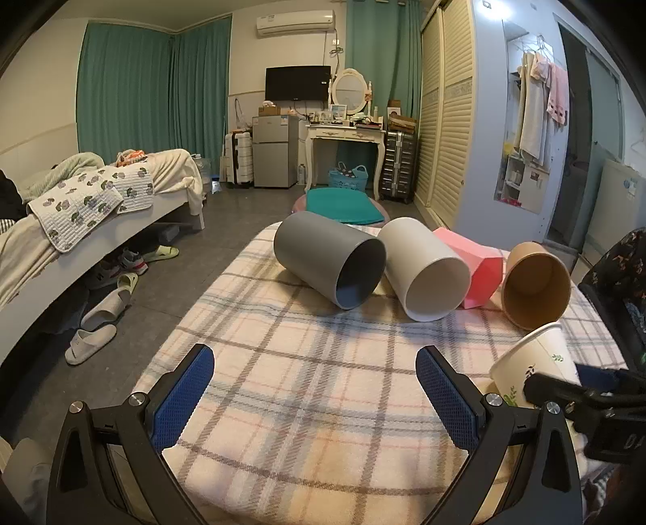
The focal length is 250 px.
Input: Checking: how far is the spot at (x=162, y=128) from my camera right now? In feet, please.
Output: 8.1 ft.
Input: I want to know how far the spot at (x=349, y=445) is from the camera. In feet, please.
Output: 0.4 ft.
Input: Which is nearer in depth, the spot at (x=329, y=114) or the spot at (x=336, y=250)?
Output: The spot at (x=336, y=250).
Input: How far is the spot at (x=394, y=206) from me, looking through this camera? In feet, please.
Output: 7.2 ft.
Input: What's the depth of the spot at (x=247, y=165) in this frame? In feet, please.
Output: 8.0 ft.
